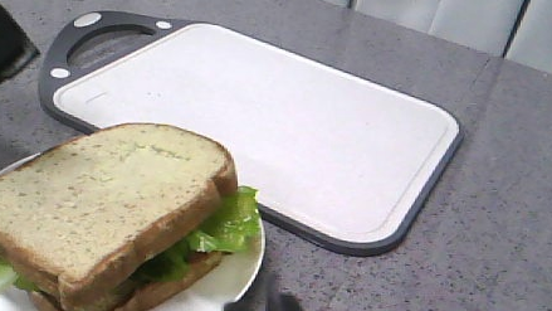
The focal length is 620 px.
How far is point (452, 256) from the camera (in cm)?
42.9
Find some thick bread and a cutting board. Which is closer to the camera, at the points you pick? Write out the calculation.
Thick bread: at (108, 198), depth: about 33.3 cm
Cutting board: at (343, 154), depth: about 50.3 cm
Compare the depths: 33.3 < 50.3
Answer: thick bread
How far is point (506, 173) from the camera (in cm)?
52.5
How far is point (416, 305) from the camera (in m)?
0.39
